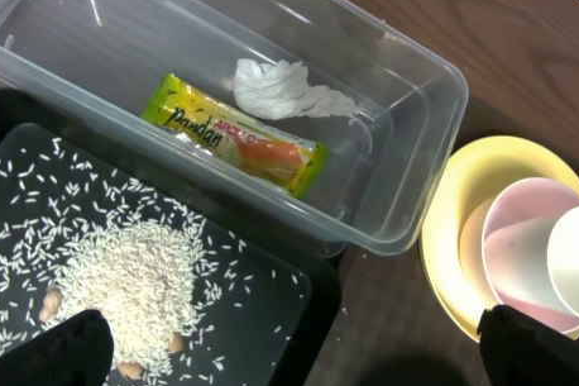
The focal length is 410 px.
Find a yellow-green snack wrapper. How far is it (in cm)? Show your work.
Position in the image: (280, 157)
Endpoints: (156, 93), (316, 174)
Apparent size = √((316 − 156)² + (174 − 93)²) = 179 px
Physical size ≈ 13.2 cm
Distance from the camera = focal length × physical size ÷ apparent size = 410 × 13.2 ÷ 179 = 30.2 cm
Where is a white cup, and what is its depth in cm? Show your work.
Position in the image: (563, 257)
Endpoints: (550, 217), (577, 316)
Apparent size = √((577 − 550)² + (316 − 217)²) = 103 px
Physical size ≈ 6.5 cm
Distance from the camera = focal length × physical size ÷ apparent size = 410 × 6.5 ÷ 103 = 25.9 cm
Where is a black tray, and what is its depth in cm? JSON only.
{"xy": [4, 118], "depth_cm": 27.9}
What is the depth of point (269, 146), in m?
0.310
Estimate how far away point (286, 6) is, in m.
0.277
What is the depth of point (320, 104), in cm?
32.1
